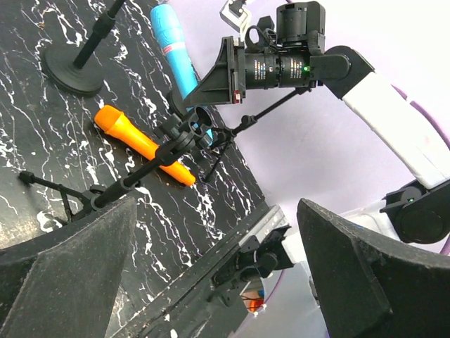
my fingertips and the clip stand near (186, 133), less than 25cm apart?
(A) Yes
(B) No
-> A
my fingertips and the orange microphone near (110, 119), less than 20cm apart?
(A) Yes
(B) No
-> B
